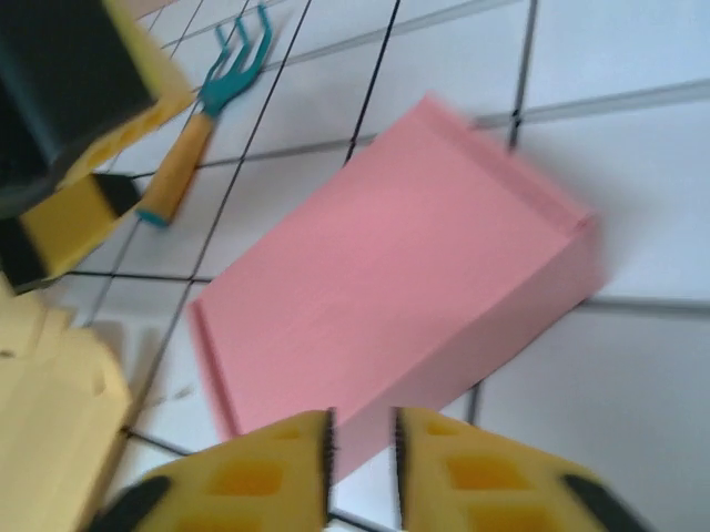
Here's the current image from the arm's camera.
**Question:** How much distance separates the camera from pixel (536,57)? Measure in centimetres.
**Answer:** 23 cm.

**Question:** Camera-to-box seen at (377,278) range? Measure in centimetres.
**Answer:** 17 cm from the camera.

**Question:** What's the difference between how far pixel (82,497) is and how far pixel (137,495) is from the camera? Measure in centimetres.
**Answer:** My estimate is 18 cm.

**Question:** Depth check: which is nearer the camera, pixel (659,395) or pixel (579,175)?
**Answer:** Pixel (659,395) is closer.

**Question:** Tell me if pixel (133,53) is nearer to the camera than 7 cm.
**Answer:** no

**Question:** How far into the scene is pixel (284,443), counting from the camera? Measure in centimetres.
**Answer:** Maybe 7 cm.

